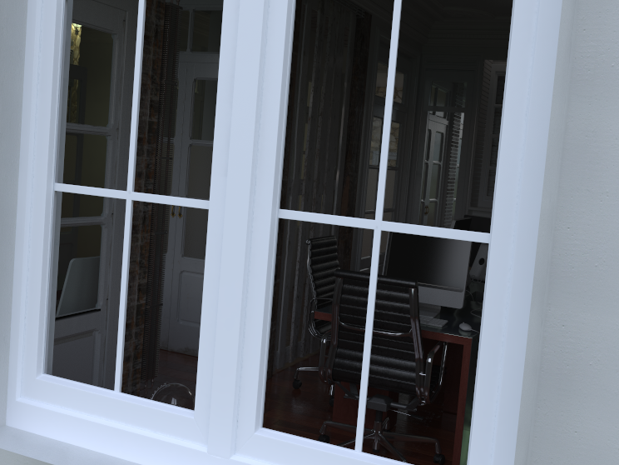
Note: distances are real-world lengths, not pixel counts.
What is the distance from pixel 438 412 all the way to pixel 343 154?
2.27 m

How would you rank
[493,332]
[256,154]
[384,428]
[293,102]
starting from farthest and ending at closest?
[293,102], [384,428], [256,154], [493,332]

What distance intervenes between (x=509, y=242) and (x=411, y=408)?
2.35 m

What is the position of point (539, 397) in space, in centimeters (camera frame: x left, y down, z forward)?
(-54, 38, 170)

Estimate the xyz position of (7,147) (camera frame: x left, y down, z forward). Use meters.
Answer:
(0.85, -0.24, 2.13)

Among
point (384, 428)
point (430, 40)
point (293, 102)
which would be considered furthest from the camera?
point (430, 40)

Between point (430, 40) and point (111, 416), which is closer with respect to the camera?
point (111, 416)

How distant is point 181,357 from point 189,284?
0.54 meters

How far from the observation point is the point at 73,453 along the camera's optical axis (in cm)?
208

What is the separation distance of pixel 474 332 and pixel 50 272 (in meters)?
2.28

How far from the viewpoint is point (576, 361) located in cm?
166

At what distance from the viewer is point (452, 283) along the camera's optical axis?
158 inches

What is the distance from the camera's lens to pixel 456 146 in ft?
29.5

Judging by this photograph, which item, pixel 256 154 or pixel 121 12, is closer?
pixel 256 154

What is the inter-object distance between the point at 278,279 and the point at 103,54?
2122 mm

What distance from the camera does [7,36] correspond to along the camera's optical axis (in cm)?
208

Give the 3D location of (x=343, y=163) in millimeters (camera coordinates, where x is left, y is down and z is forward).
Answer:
(-277, -563, 6018)

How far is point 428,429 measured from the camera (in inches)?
173

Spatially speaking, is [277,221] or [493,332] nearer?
[493,332]

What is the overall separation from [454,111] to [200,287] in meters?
3.26

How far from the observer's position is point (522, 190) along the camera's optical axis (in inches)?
61.3

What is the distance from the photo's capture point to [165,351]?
5698 millimetres

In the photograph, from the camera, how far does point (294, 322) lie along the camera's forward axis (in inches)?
218
